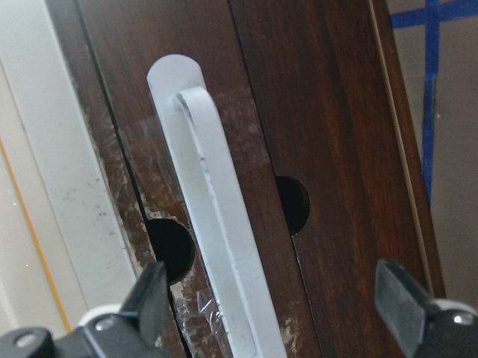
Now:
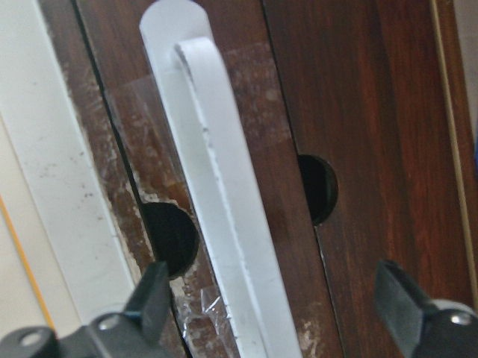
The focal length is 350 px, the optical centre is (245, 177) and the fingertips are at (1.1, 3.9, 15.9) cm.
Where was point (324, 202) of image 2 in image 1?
[299, 215]
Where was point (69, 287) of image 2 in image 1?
[85, 293]
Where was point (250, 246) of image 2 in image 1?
[239, 251]
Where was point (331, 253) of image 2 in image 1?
[306, 258]
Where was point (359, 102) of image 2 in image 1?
[324, 132]
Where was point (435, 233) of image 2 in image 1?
[393, 239]
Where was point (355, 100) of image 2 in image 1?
[320, 130]
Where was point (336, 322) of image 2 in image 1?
[312, 318]
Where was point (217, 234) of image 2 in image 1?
[210, 243]
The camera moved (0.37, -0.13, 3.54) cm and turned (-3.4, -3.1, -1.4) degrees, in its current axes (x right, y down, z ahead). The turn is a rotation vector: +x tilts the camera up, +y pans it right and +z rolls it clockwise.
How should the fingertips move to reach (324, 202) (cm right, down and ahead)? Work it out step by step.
Same point in image 1: (299, 215)
Lens distortion: small
Without the rotation = (299, 215) rotated by (3.4, 3.1, 1.4) degrees = (318, 196)
Disparity in x = 318 - 324 = -6 px, too small to triangulate
Depth: about 18.4 cm
Right of the camera = (x - centre x) * depth / focal length = (324 - 245) * 18.4 / 350 = 4.2 cm
Down from the camera = (y - centre y) * depth / focal length = (202 - 177) * 18.4 / 350 = 1.3 cm
Offset = (right, down, depth) - fingertips = (4.2, 1.3, 18.4) - (1.1, 3.9, 15.9) = (3.1, -2.6, 2.5) cm
Is that point where the fingertips would close? no
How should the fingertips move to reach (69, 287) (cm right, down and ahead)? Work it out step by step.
Same point in image 1: (85, 293)
Lens distortion: small
Without the rotation = (85, 293) rotated by (3.4, 3.1, 1.4) degrees = (107, 264)
Disparity in x = 107 - 69 = 38 px
Pixels from centre = 107 - 245 = -138 px
Depth = (focal length * move right - pixels from centre * move ahead) / disparity = (350 * 0.37 - (-138) * 3.54) / 38 = (129.5 - (-488.52)) / 38 = 618.02 / 38 = 16.3 cm
Right of the camera = (x - centre x) * depth / focal length = (69 - 245) * 16.3 / 350 = -8.2 cm
Down from the camera = (y - centre y) * depth / focal length = (287 - 177) * 16.3 / 350 = 5.1 cm
Offset = (right, down, depth) - fingertips = (-8.2, 5.1, 16.3) - (1.1, 3.9, 15.9) = (-9.3, 1.2, 0.4) cm
Is that point where the fingertips would close? no
